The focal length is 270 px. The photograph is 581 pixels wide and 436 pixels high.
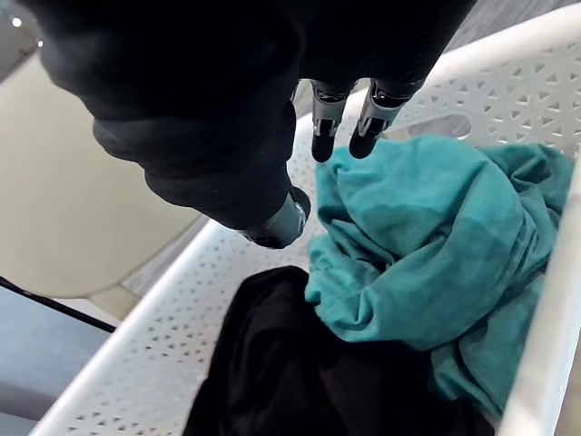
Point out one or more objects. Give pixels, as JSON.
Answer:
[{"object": "teal garment", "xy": [427, 244]}]

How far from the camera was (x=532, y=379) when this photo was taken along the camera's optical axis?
95 millimetres

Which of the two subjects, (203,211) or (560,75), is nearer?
(203,211)

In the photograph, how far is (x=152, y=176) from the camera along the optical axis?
2.37 inches

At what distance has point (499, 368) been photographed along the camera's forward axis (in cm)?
11.9

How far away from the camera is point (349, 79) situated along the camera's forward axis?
0.262ft

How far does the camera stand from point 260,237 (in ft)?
0.32

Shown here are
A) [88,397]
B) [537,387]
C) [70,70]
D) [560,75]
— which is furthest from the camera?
[88,397]

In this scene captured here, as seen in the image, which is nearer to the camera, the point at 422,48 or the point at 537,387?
the point at 422,48

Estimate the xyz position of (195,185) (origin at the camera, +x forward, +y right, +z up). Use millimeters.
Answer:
(61, -20, 9)

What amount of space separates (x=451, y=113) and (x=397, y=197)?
0.08 meters

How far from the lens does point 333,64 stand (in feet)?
0.24

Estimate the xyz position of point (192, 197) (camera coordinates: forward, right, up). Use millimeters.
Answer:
(65, -22, 7)

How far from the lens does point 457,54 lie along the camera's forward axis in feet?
0.52

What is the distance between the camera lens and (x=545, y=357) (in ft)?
0.31

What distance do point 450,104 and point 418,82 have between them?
114mm

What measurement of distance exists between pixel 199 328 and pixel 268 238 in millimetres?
182

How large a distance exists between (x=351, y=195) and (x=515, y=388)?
0.396 feet
